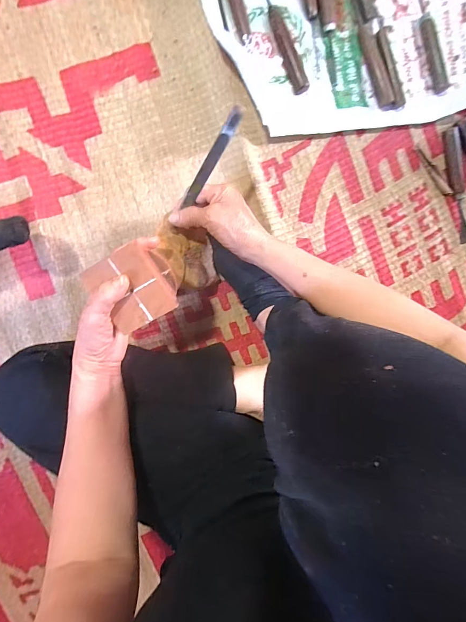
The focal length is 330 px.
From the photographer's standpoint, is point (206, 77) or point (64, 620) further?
point (206, 77)

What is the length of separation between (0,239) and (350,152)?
1.571 feet

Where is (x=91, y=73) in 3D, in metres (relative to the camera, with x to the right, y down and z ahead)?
(-0.198, -0.333, 0.431)

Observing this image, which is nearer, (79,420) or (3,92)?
(79,420)

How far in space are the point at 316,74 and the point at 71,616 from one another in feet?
2.139

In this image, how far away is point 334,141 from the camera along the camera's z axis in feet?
1.562

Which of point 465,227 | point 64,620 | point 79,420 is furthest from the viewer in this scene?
point 465,227

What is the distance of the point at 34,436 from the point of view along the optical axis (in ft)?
1.294

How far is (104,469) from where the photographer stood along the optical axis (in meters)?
0.341

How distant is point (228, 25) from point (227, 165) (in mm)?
184

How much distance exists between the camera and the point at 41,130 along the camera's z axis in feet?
1.442

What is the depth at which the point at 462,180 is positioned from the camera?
0.486 meters

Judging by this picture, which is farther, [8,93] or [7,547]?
[7,547]

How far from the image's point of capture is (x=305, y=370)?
0.687ft

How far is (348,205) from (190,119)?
265mm

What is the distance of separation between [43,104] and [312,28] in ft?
1.285

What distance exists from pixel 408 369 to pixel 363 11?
0.536 m

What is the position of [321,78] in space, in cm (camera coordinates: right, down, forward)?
(12.8, -33.6, 45.4)

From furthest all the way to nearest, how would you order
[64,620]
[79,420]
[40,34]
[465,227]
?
[465,227] → [40,34] → [79,420] → [64,620]

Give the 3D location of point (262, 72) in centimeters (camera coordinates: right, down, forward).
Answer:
(4.1, -33.8, 44.2)

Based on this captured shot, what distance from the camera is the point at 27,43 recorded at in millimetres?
417

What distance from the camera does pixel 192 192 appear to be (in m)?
0.383

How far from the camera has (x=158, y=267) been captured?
13.19 inches
